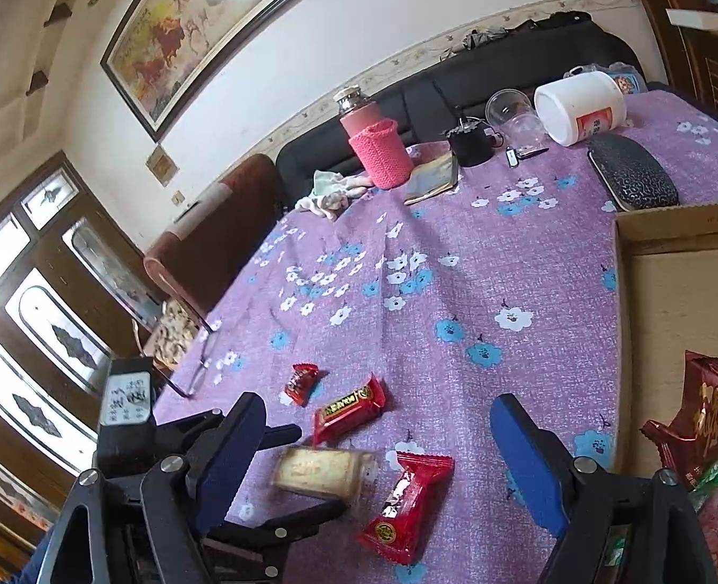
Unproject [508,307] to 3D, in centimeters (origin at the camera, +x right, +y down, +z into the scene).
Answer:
(11.1, 1.1, 22.5)

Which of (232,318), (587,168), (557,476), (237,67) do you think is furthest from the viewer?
(237,67)

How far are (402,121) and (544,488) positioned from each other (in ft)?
4.856

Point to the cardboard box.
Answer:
(701, 286)

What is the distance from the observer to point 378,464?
0.197m

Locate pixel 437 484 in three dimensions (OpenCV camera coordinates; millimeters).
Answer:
(45, 112, 163)

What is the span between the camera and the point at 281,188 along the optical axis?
1758mm

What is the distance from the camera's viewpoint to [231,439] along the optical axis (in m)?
0.083

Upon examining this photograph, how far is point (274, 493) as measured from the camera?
0.222 metres

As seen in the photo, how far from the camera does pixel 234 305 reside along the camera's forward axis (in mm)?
542

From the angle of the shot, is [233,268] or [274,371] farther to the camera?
[233,268]

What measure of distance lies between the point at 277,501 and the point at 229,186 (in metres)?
1.694

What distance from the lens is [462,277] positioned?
0.274 metres

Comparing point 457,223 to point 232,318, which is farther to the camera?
point 232,318

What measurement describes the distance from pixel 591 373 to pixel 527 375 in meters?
0.042

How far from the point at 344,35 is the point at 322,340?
63.81 inches

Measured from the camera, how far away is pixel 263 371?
0.359 m

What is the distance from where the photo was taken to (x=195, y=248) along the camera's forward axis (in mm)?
1384
